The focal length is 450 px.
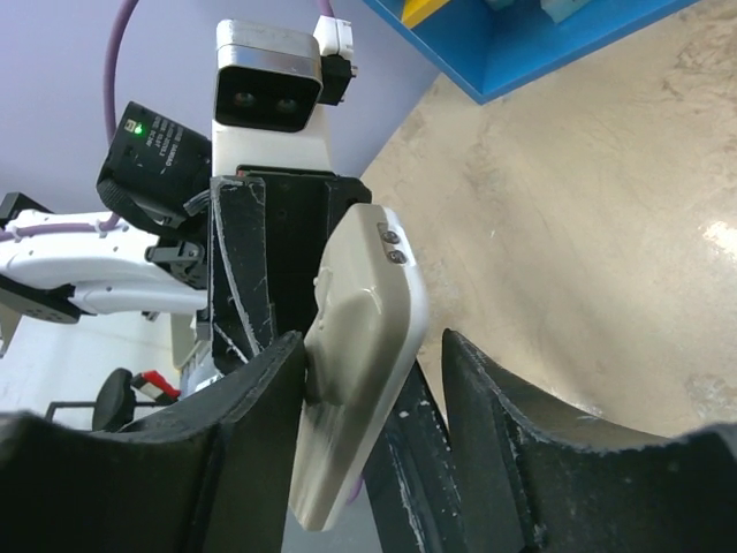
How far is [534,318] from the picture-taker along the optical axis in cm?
38.5

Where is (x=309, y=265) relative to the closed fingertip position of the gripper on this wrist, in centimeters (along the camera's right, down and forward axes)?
(-3.3, -2.7, 7.9)

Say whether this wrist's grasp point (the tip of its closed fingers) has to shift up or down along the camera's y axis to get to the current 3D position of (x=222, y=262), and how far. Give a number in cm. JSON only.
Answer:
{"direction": "up", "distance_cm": 2.8}

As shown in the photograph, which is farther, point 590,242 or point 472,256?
point 472,256

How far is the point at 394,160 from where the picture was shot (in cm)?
63.8

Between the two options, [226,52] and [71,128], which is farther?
[71,128]

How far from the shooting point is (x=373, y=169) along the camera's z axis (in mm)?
675

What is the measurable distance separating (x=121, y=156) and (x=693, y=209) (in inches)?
14.66

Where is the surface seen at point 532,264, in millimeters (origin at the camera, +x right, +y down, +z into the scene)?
(139, -17, 406)

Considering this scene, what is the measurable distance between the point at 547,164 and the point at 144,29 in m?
0.488

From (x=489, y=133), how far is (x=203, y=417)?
0.495 metres

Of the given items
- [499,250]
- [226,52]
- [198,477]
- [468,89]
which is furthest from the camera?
[468,89]

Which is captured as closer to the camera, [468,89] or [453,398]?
[453,398]

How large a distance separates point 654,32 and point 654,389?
306 millimetres

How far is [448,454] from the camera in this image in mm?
401

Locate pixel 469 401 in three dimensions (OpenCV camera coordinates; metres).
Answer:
(0.020, 0.026, 0.100)

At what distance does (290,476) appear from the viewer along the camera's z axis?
0.116m

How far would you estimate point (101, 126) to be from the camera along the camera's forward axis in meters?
0.598

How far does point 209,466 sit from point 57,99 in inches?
26.81

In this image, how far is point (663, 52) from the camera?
374 millimetres

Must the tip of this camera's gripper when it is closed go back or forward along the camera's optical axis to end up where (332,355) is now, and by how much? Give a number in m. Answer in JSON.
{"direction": "back", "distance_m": 0.026}

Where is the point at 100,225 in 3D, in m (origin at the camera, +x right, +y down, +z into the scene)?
(-0.231, -0.049, 0.374)

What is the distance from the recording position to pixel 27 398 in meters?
2.142

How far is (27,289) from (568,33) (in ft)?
1.895

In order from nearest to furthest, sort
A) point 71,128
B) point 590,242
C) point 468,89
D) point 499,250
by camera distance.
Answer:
1. point 590,242
2. point 499,250
3. point 468,89
4. point 71,128

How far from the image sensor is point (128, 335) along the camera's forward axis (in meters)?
2.654

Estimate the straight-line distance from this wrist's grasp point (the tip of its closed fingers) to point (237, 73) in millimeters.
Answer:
114
